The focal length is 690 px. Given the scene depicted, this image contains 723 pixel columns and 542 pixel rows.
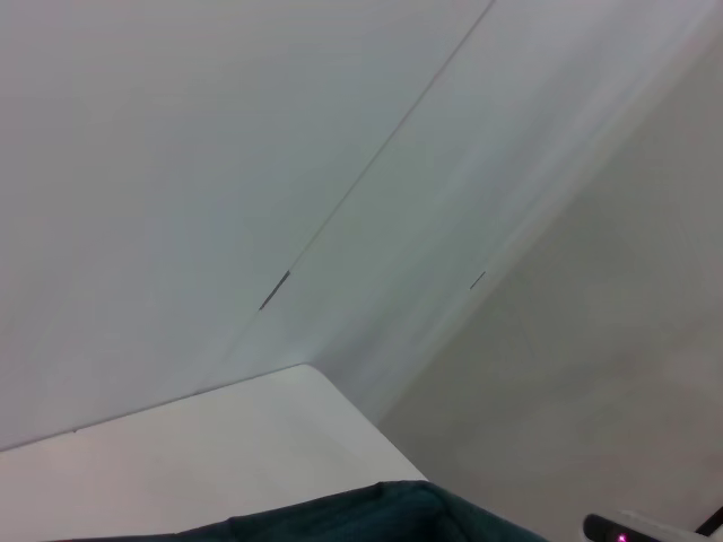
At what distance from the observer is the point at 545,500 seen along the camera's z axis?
1591mm

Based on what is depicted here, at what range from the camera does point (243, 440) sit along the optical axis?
0.626 meters

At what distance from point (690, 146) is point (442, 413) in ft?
2.614

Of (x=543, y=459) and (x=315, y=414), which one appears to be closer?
(x=315, y=414)

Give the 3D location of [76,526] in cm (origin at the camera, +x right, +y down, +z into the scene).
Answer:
(-17.4, 15.9, 43.6)

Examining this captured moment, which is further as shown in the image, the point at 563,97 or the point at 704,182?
the point at 704,182

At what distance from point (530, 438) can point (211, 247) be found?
1306 millimetres

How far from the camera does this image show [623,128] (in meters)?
1.284

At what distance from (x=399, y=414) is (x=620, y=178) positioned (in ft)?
2.436

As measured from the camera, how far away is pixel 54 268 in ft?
1.132

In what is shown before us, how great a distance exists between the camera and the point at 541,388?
156.7 cm

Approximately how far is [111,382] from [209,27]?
27.9 cm

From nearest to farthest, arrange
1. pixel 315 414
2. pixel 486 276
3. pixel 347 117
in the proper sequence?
pixel 347 117 → pixel 315 414 → pixel 486 276

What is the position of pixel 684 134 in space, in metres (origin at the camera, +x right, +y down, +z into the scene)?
(0.675, -0.285, 1.422)

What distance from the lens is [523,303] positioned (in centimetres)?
155.9

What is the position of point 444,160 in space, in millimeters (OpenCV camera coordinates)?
(86, -107, 653)

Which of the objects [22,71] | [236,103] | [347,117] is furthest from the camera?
[347,117]

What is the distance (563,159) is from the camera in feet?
3.481

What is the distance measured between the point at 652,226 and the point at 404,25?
119.8 centimetres

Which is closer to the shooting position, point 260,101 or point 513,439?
point 260,101

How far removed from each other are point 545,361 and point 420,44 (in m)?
1.221

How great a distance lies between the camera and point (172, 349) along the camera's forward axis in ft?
1.698

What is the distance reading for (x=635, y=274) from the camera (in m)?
1.479
